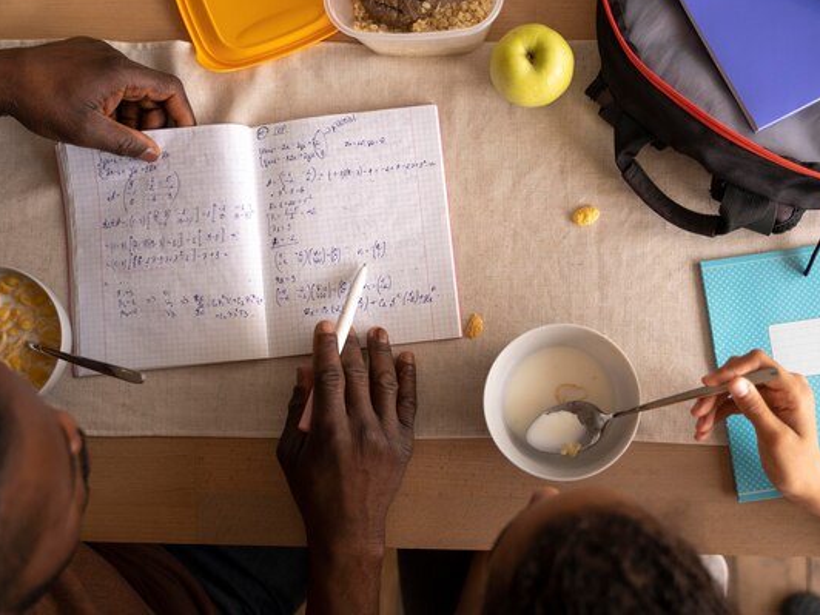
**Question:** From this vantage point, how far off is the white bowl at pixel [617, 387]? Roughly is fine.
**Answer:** 0.84 m.

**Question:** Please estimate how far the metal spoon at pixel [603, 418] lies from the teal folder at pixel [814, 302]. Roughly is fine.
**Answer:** 0.21 m.

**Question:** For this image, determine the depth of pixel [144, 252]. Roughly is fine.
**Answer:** 0.90 m.

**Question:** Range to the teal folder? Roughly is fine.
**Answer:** 0.85 m.

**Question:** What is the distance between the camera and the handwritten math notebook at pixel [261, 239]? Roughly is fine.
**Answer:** 0.90 m.

